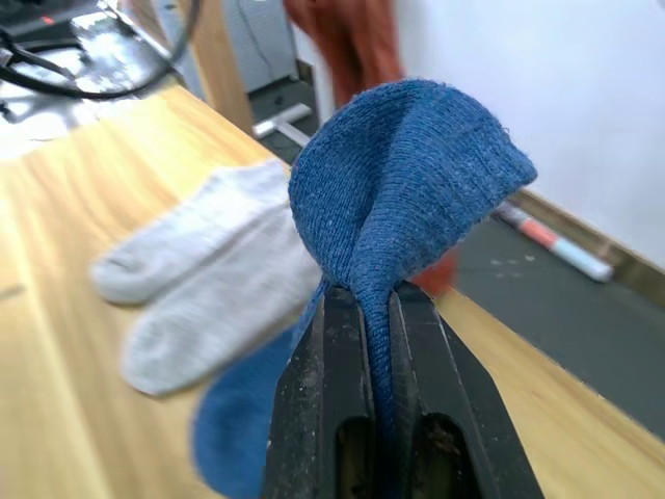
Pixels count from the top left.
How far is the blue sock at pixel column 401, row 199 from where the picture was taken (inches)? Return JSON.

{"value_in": 3.9}

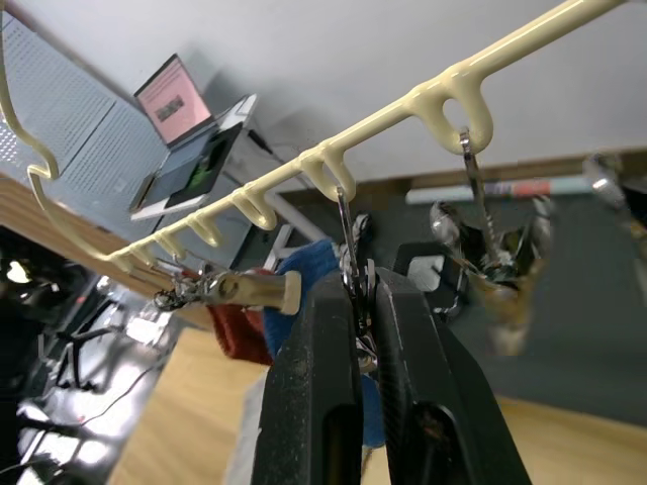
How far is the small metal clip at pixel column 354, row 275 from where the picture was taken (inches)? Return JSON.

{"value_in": 3.7}

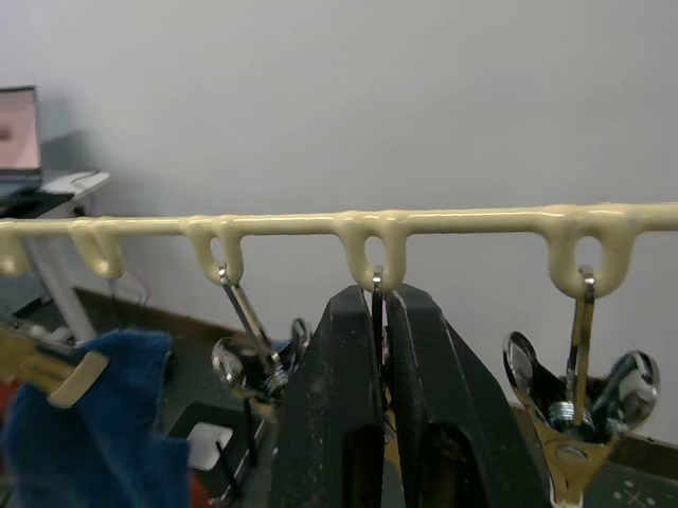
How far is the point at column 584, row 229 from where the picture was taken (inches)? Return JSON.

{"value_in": 3.4}

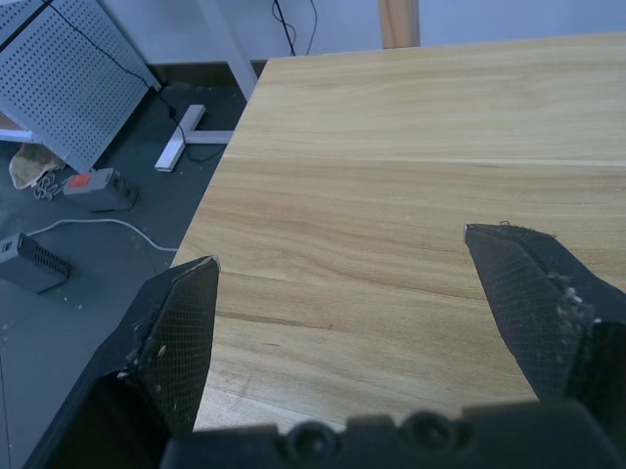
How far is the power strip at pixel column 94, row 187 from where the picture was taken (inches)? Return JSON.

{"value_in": 44.3}

